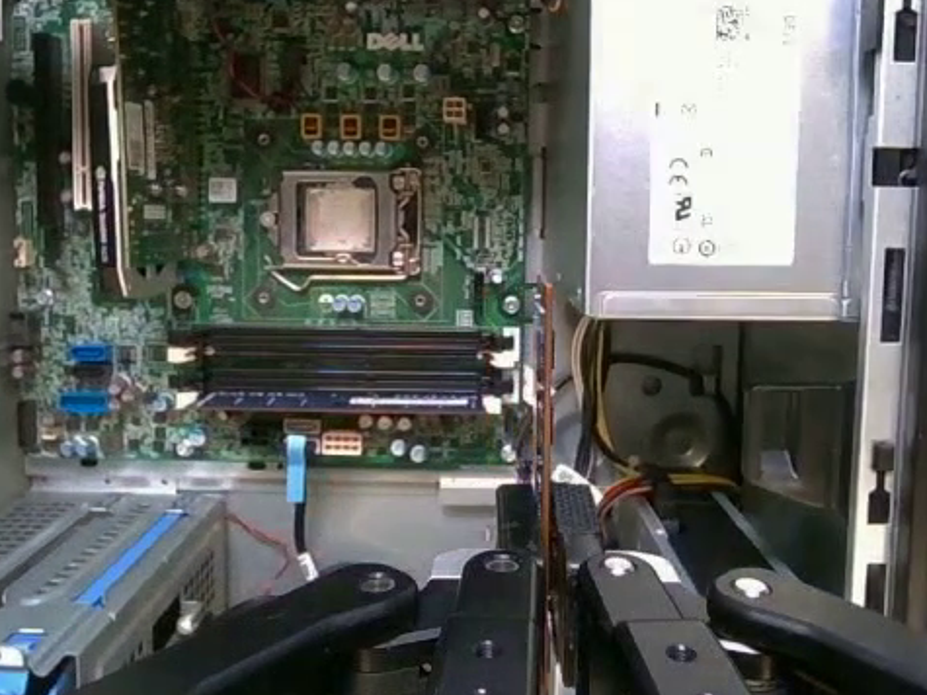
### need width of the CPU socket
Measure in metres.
about 0.047 m

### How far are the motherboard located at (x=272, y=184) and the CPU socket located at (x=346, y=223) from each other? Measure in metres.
about 0.041 m

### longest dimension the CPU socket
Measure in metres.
about 0.066 m

